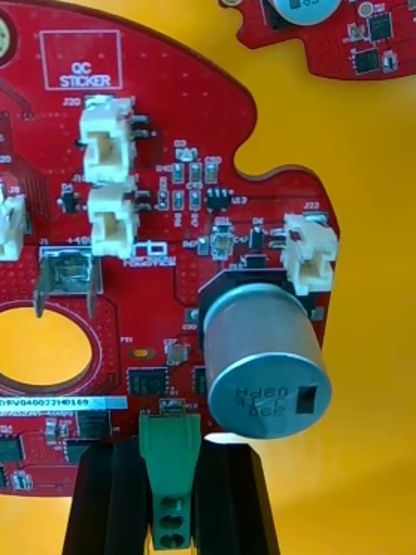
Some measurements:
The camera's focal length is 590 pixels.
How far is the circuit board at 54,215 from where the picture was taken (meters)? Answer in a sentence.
Measured from the camera, the circuit board at 54,215 is 0.091 m away.

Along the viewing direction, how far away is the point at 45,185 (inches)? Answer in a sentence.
The estimated depth of the point at 45,185 from the camera is 3.5 in.

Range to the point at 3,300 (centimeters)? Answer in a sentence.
The camera is separated from the point at 3,300 by 9.9 cm.

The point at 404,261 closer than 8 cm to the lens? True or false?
False

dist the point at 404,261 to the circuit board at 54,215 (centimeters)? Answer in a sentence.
From the point at 404,261 to the circuit board at 54,215 it is 11.7 cm.

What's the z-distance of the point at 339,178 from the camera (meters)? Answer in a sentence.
From where the picture was taken, the point at 339,178 is about 0.161 m away.

